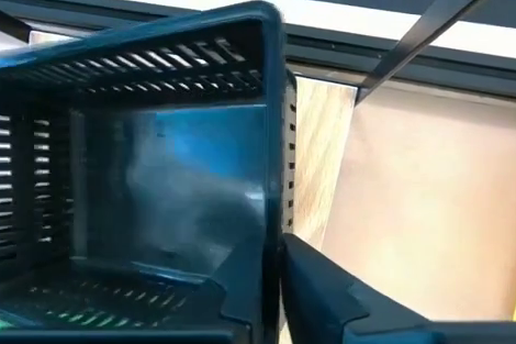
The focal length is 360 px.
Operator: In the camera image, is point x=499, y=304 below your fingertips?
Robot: yes
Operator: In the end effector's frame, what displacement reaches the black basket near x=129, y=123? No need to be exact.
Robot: left 8 centimetres, then up 2 centimetres, then forward 10 centimetres
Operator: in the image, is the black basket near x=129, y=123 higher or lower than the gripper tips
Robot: higher
